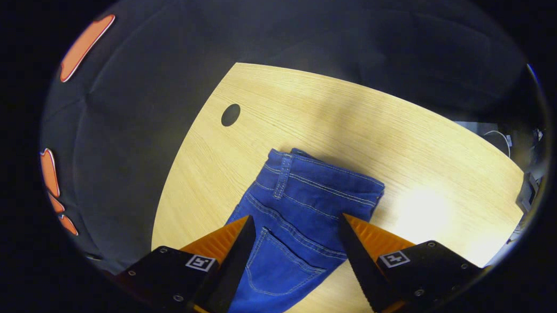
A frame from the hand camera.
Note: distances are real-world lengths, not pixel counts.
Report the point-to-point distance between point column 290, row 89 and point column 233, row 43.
The distance from point column 290, row 89 to point column 233, row 43 is 268 millimetres.

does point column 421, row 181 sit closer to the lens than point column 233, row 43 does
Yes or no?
yes

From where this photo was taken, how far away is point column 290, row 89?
By my estimate, point column 290, row 89 is 286 millimetres from the camera.

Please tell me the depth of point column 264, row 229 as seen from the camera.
Measured from the camera, point column 264, row 229 is 218 millimetres away.

